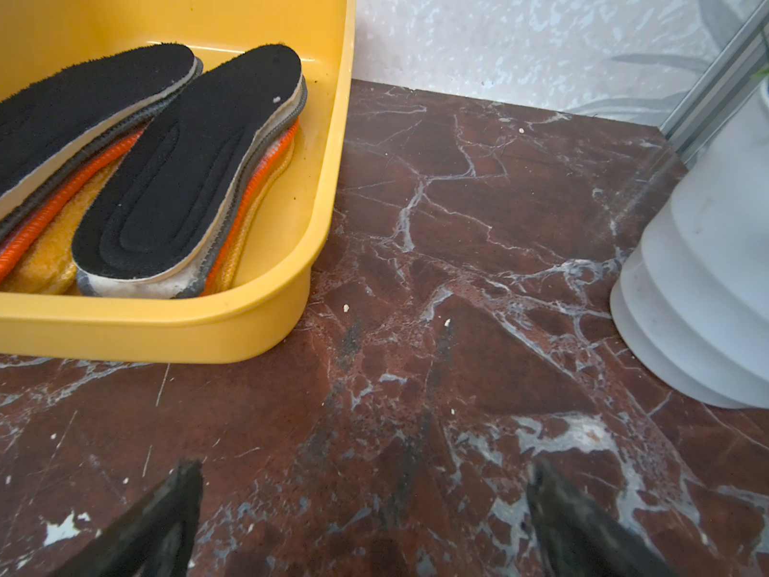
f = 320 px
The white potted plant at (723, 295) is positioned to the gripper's right.
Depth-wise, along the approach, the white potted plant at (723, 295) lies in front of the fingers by 0.063 m.
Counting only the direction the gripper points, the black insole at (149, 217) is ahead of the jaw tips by 0.104 m.
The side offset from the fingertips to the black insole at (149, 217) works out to 0.112 m to the left.
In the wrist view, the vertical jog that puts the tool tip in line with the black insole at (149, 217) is 0.044 m up.
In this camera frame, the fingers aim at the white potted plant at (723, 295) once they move up.
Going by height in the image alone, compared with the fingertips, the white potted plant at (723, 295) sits higher.
